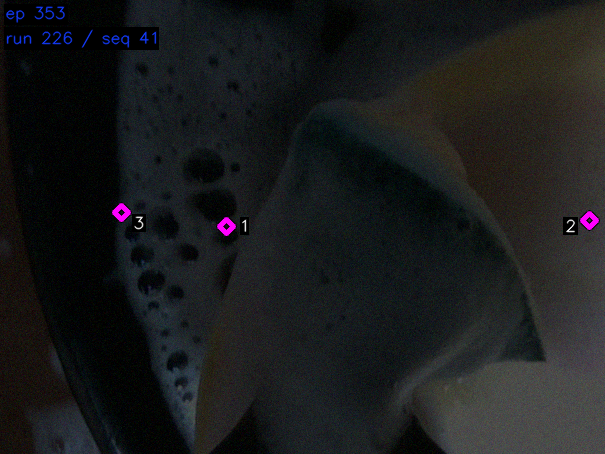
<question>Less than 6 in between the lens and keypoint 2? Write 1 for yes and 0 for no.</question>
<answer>1</answer>
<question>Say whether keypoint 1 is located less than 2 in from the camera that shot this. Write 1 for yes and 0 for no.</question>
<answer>0</answer>
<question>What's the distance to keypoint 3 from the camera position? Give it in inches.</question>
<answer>The depth is 4.2 in.</answer>
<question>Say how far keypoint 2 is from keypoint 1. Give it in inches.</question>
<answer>Around 4.0 in.</answer>
